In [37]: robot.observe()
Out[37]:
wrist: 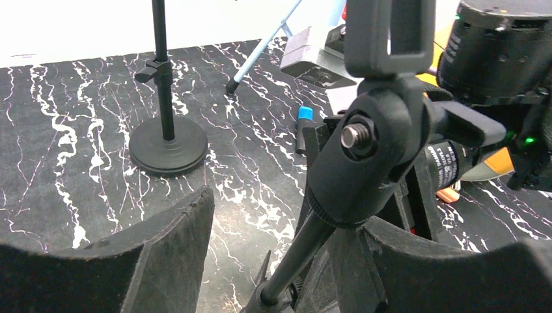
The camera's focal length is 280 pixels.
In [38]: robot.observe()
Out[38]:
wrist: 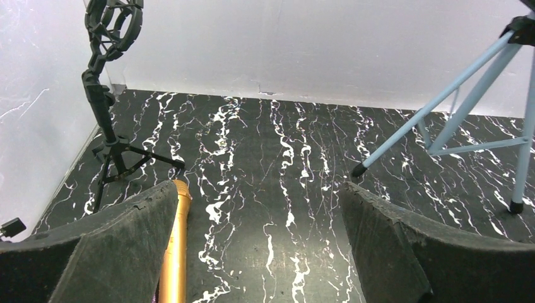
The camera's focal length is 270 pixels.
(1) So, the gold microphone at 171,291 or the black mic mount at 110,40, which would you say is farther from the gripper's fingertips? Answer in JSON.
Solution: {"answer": "black mic mount"}
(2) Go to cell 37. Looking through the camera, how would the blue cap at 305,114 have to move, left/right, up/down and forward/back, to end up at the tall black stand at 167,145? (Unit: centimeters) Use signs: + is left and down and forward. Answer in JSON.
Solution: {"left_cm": 21.1, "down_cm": 6.1, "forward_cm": -11.3}
